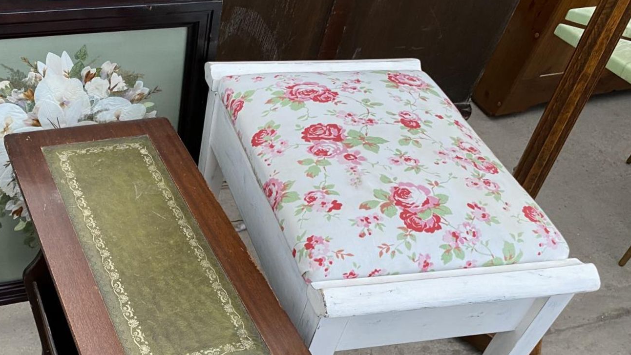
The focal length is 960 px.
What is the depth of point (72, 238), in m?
1.128
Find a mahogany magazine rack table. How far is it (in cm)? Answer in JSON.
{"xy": [151, 336], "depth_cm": 104.3}
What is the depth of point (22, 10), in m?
1.206
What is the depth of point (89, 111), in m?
1.369
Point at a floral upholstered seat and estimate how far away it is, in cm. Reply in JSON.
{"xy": [380, 175], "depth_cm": 115.1}
